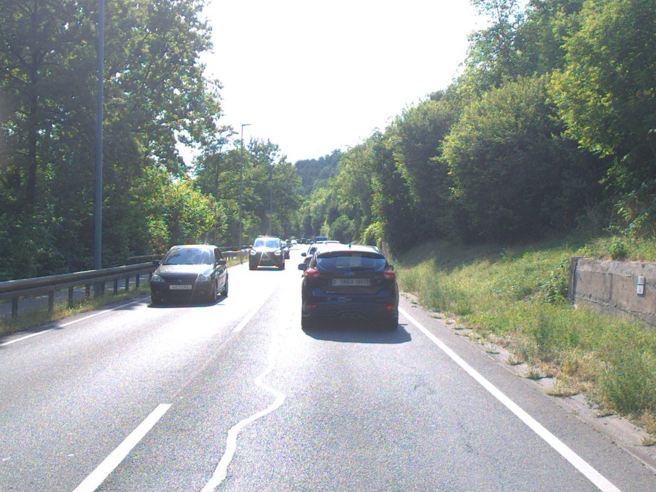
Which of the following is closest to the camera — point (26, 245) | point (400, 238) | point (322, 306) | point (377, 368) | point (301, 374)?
point (301, 374)

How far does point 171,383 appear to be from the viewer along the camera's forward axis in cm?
828

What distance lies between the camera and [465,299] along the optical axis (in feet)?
52.7

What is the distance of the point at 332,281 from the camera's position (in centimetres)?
1309

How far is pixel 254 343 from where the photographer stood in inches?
459

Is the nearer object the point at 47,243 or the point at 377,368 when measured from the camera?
the point at 377,368

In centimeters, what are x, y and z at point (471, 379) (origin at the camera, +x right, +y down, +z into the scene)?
(165, 146, 868)

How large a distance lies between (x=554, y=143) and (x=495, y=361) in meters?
15.6

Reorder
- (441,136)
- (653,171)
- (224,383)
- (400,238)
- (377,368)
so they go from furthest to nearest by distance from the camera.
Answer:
(400,238) → (441,136) → (653,171) → (377,368) → (224,383)

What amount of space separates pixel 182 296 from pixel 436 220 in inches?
750

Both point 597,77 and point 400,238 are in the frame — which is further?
point 400,238

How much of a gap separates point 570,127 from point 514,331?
10.8 m

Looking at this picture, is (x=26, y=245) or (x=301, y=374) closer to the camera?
(x=301, y=374)

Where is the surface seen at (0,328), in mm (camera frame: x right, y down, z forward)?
(-5634, 1346, 13180)

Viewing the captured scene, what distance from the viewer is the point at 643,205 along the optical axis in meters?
17.5

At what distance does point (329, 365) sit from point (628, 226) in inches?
395

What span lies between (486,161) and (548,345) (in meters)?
18.0

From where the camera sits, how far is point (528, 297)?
16.3 m

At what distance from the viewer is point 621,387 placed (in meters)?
7.48

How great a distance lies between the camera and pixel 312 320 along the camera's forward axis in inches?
526

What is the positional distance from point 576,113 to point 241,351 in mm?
12334

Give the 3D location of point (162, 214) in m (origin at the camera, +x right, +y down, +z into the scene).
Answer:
(-10.41, -1.87, 48.01)

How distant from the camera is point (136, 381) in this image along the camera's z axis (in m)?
8.45
